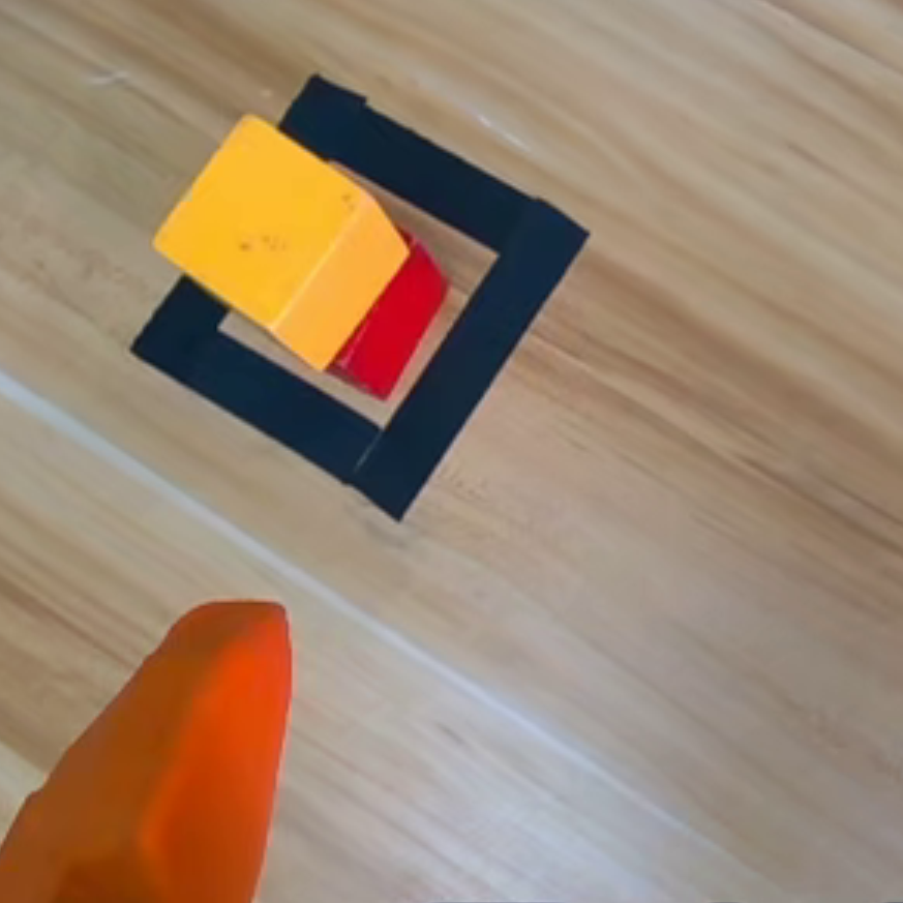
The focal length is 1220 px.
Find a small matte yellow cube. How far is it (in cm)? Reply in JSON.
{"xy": [274, 231], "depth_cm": 28.4}
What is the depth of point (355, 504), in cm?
35.7
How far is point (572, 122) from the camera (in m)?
0.36
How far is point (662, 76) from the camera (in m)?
0.36
